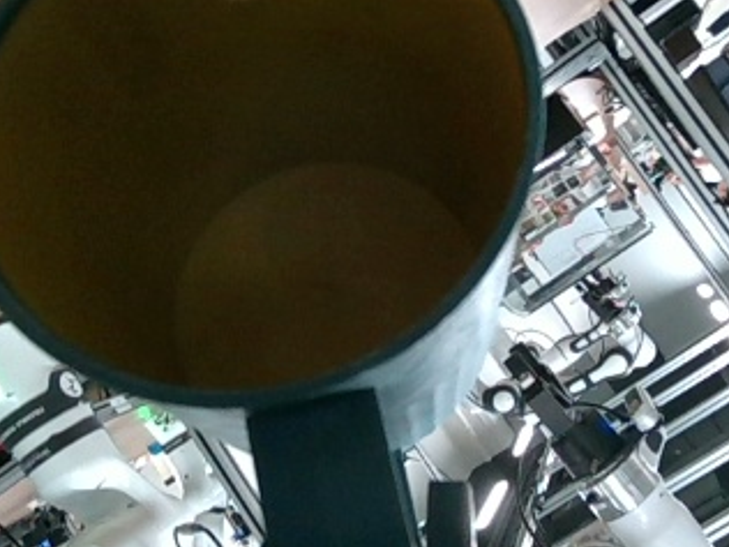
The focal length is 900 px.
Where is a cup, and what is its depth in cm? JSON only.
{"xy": [243, 208], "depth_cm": 20.9}
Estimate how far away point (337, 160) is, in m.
0.209
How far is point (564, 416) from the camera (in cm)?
106.8
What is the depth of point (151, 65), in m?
0.162
